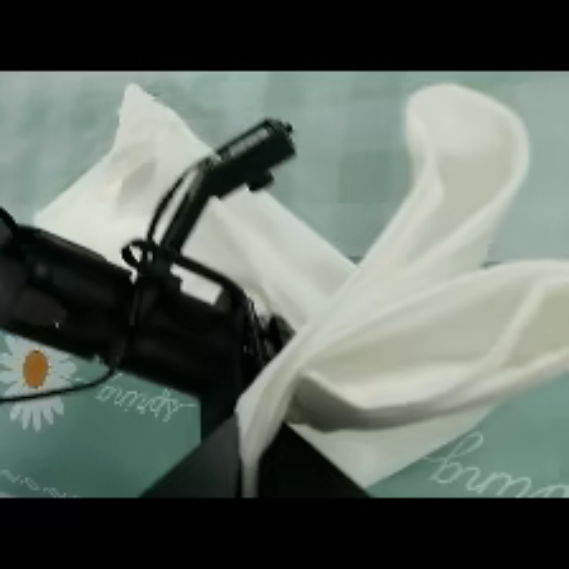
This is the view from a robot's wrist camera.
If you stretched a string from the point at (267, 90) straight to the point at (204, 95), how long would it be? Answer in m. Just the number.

0.067

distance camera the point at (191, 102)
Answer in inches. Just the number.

20.8

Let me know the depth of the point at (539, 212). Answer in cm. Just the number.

36.8

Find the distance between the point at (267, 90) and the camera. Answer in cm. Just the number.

48.5

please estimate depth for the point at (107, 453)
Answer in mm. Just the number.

539

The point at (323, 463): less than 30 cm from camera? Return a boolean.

true

